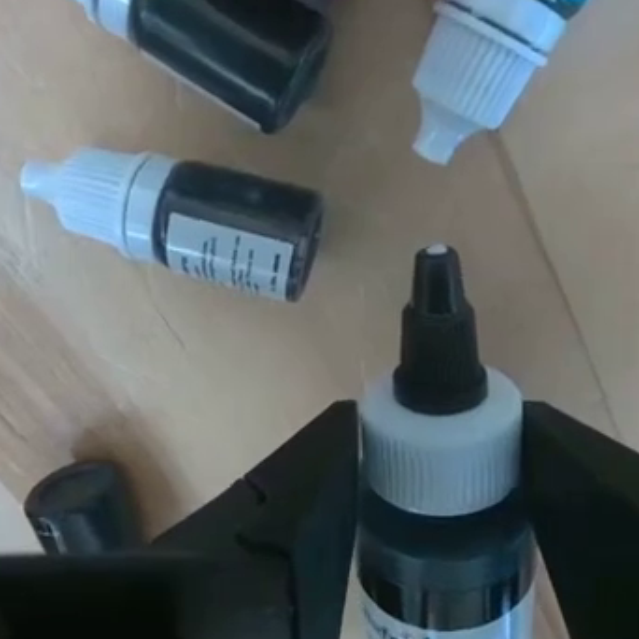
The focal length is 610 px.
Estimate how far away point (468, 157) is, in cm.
10.3
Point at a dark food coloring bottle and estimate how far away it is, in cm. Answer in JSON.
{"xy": [227, 32], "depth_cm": 8.2}
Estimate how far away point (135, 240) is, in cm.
9.6
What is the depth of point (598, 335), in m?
0.116
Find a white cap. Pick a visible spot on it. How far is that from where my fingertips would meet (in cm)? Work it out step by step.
Where the fingertips would meet: at (439, 423), depth ~ 10.9 cm
White cap: at (103, 187), depth ~ 9.4 cm
Ahead = object depth - fingertip depth = 9.4 - 10.9 = -1.5 cm
Right of the fingertips ~ -5.4 cm
Down from the fingertips ~ -3.9 cm
Straight-line distance = sqrt(ahead**2 + right**2 + down**2) = sqrt((-1.5)**2 + (-5.4)**2 + (-3.9)**2) = 6.8 cm
